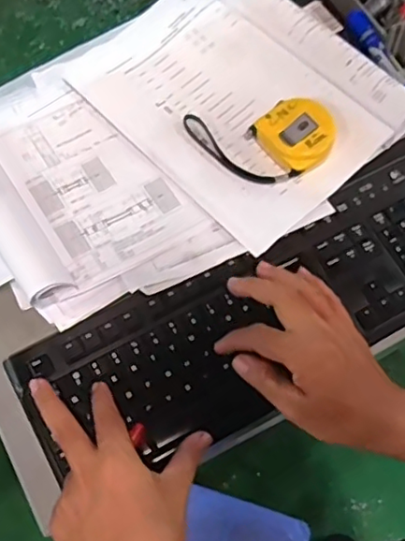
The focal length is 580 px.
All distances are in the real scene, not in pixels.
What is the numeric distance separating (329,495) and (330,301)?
1.161m

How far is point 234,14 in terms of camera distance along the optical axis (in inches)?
26.67

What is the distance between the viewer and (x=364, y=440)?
431mm

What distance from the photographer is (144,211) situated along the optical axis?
584mm

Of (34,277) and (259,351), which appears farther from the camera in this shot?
(34,277)

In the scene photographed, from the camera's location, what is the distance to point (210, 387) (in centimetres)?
50.8

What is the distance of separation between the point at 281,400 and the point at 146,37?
44.9 cm

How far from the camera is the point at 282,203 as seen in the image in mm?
578

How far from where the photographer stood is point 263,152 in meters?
0.606

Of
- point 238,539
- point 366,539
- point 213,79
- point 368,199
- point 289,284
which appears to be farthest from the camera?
point 366,539

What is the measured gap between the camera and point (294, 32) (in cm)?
66.1

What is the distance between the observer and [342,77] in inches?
24.80

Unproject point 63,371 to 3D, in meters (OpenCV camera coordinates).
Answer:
(-0.124, 0.090, 0.516)

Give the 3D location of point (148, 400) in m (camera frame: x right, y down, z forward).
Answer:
(-0.047, 0.114, 0.503)

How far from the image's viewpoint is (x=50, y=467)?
1.612 feet

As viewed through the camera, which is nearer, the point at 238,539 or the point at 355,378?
the point at 355,378

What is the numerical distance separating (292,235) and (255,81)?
0.612 feet

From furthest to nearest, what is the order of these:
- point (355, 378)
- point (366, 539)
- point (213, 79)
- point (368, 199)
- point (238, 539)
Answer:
point (366, 539) → point (238, 539) → point (213, 79) → point (368, 199) → point (355, 378)

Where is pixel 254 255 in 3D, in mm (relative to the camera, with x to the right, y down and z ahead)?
(50, -13, 555)

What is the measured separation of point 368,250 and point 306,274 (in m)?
0.085

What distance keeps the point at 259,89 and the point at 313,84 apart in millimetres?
57

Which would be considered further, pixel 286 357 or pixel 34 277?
pixel 34 277

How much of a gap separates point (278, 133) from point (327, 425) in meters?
0.290
